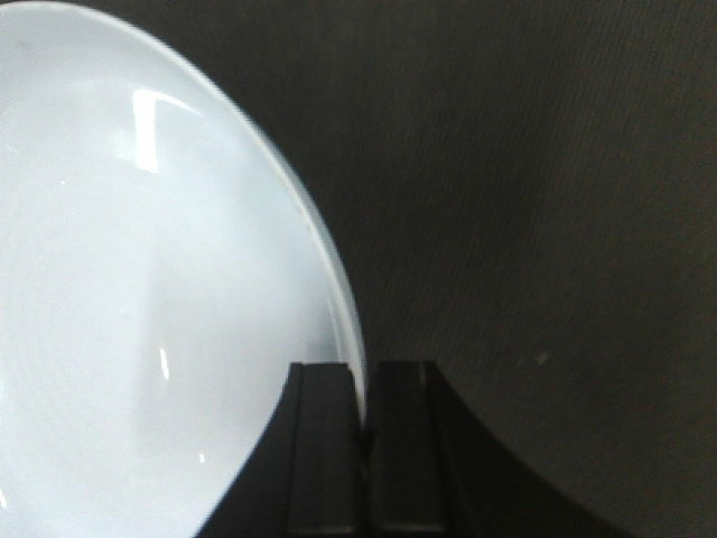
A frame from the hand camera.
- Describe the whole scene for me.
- A shiny white plate or shallow dish fills the left side of the view, with bright reflections on its surface. The rest of the background is a dark, plain surface. The black gripper reaches in from the bottom edge, overlapping the rim of the dish.
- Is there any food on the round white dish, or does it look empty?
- The part of the dish in view looks empty.
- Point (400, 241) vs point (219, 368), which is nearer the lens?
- point (219, 368)
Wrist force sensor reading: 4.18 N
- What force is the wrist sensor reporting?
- The wrist sensor is reporting a force of 4.18 N.
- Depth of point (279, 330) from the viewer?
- 14.4 cm
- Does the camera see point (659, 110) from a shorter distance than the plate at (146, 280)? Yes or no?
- no
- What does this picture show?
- It shows a close view of a glossy white plate or dish on a dark surface, with a black gripper at its rim.
